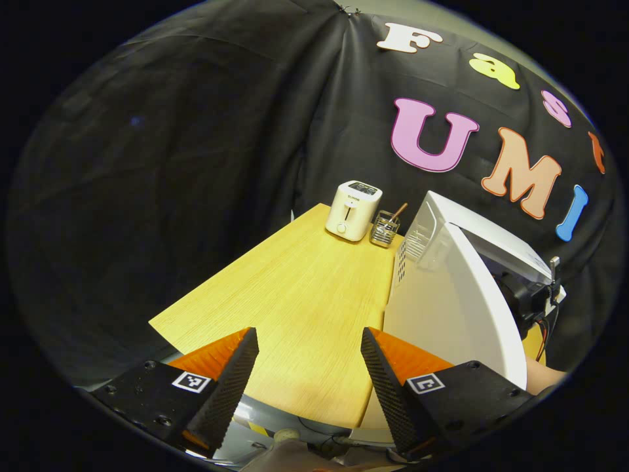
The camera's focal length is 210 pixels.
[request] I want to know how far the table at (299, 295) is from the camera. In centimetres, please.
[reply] about 39.0 cm
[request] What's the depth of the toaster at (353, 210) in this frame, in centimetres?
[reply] about 58.2 cm
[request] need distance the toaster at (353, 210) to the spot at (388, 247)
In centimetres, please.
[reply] about 20.4 cm
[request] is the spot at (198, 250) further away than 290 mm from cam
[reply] yes
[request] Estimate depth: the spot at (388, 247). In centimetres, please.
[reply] about 66.5 cm
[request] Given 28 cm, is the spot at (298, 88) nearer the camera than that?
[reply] no
